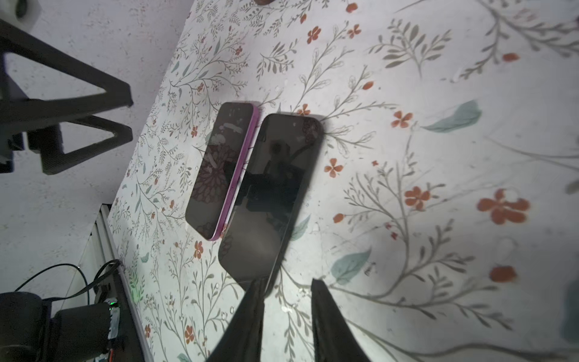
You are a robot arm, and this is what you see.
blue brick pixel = Not in view
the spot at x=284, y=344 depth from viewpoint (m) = 0.15
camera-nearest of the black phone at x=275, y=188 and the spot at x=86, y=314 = black phone at x=275, y=188
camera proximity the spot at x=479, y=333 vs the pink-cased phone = spot at x=479, y=333
